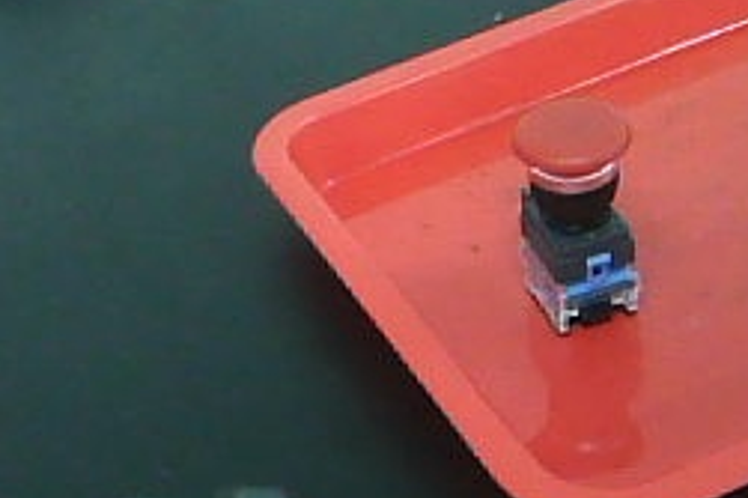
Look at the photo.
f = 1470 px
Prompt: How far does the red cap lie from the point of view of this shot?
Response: 48.1 cm

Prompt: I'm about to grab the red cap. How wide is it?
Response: 3.6 cm

